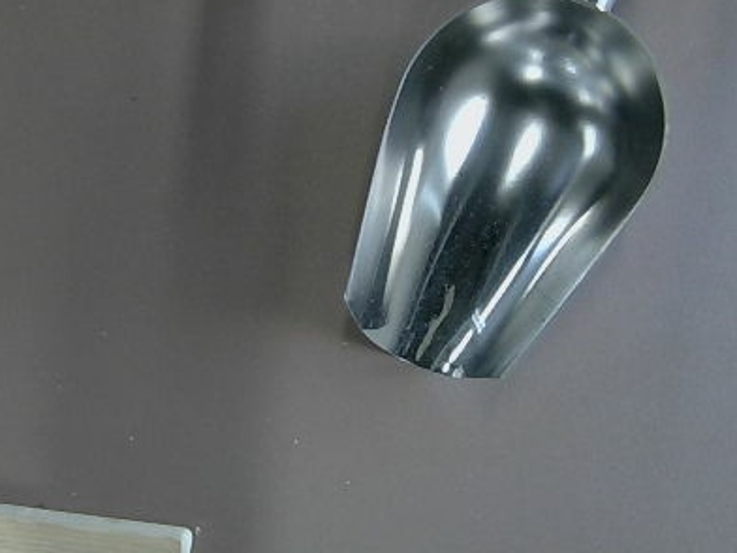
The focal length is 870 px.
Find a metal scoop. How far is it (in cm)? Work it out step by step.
Pixel: (508, 190)
Edges: (419, 52), (665, 134)
Apparent span = √((665 − 419)² + (134 − 52)²) = 259 px
True span ≈ 9.2 cm
Distance from the camera = focal length × true span ÷ apparent span = 870 × 9.2 ÷ 259 = 30.9 cm
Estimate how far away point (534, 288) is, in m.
0.328
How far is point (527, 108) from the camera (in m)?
0.327
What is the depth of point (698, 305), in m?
0.349
